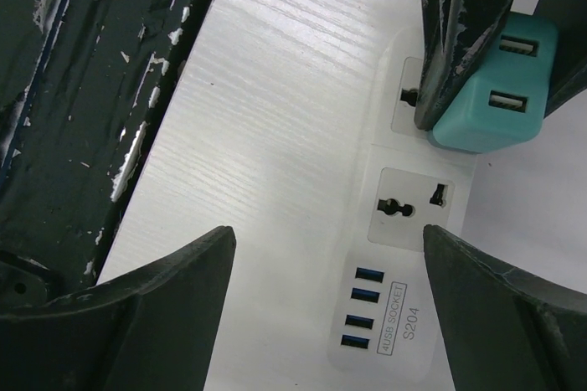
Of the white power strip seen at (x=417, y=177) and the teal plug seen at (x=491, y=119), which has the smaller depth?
The teal plug, by the look of it.
